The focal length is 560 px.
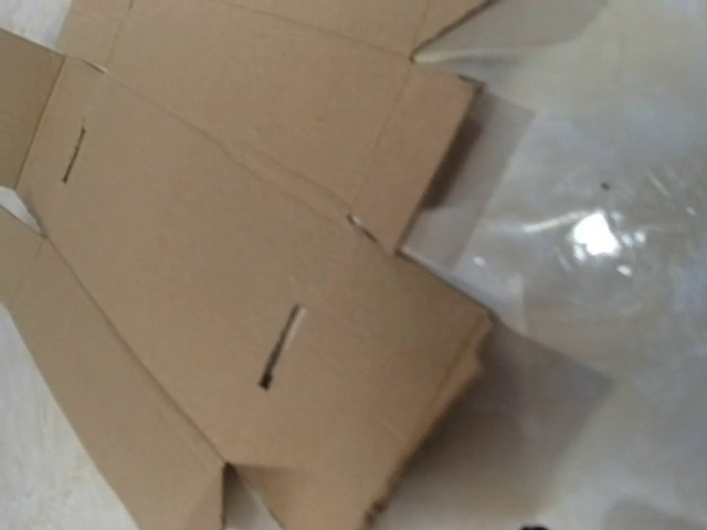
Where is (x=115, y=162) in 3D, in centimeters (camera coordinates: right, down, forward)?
(-10.9, -4.8, 25.1)

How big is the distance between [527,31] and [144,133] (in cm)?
17.1

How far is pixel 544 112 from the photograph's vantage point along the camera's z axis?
0.429 feet

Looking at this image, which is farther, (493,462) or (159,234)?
(159,234)

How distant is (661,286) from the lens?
0.11 meters

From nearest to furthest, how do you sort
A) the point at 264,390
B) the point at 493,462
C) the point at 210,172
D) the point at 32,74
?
1. the point at 493,462
2. the point at 264,390
3. the point at 210,172
4. the point at 32,74

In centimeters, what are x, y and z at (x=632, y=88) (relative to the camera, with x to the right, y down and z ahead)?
(6.5, -4.0, 11.8)

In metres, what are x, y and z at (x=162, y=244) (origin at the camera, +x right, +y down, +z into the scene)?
(-0.075, -0.008, 0.222)

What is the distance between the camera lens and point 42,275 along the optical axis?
276 mm

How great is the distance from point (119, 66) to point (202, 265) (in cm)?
12.5

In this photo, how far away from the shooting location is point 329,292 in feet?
0.55

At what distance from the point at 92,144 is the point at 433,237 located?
201mm

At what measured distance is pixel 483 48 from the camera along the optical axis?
141 mm

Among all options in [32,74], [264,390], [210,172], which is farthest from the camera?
[32,74]

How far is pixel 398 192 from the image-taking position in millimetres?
155

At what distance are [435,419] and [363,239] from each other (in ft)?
0.18

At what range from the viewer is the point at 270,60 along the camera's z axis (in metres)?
0.19

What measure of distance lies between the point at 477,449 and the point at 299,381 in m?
0.06

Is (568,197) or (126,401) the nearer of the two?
(568,197)

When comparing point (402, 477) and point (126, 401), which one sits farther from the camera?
point (126, 401)

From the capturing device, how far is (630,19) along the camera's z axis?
0.387ft

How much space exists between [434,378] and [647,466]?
5.7cm

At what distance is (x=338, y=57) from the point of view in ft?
0.56
